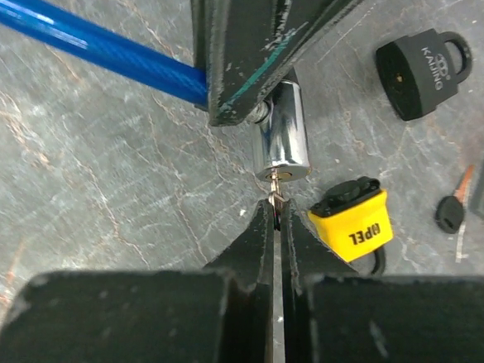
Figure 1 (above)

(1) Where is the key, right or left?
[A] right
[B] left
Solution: A
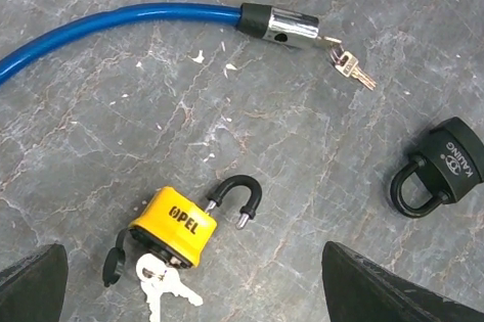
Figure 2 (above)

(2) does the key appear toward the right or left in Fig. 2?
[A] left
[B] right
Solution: B
